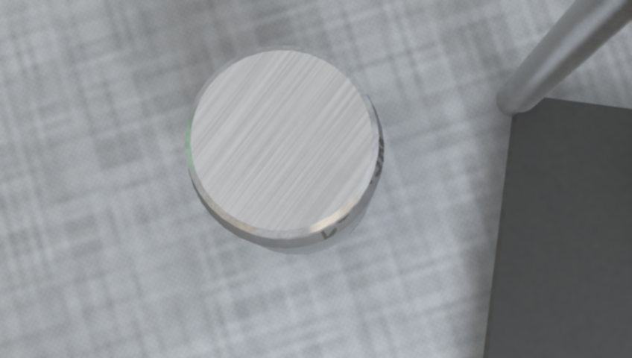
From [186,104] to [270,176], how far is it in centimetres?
12.4

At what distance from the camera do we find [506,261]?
0.351m

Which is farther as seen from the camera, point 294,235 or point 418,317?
point 418,317

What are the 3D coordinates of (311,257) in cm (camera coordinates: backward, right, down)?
(-36.4, -0.2, 3.1)

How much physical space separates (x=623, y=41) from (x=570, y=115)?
0.140 feet

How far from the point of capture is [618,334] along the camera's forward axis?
0.347m

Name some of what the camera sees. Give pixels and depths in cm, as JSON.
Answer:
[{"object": "jar", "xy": [285, 149], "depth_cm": 26.0}]

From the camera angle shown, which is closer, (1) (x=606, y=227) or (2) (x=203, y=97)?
(2) (x=203, y=97)

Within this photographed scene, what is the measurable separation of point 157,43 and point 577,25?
0.187 meters

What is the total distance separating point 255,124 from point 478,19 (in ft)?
0.488

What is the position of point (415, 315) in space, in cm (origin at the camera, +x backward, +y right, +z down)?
(-36.1, 3.9, 5.4)

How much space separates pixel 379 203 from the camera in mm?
366

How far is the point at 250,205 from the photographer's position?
0.258 meters

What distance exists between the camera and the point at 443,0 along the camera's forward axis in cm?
37.4

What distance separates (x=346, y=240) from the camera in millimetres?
365

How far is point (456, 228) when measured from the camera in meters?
0.364

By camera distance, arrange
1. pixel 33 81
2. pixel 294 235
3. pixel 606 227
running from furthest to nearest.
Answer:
pixel 33 81
pixel 606 227
pixel 294 235

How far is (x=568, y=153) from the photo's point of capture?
355 millimetres
